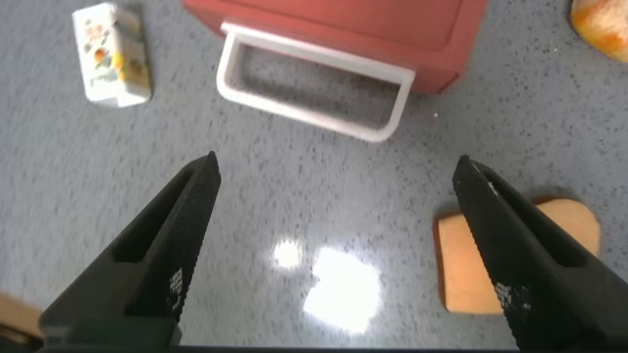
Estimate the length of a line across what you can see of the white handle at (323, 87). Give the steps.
Actual size ≈ 14.9 cm
Endpoints: (220, 61), (402, 108)
Size in the image = √((402 - 220)² + (108 - 61)²) = 188 px
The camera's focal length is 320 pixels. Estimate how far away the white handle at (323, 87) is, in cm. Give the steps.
Distance = focal length · actual size / size in the image = 320 · 14.9 / 188 = 25.4 cm
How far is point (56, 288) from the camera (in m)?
0.352
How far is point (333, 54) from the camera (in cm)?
22.7
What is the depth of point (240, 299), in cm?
31.5
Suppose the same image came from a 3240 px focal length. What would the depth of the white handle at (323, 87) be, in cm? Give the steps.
Distance = focal length · actual size / size in the image = 3240 · 14.9 / 188 = 256.8 cm
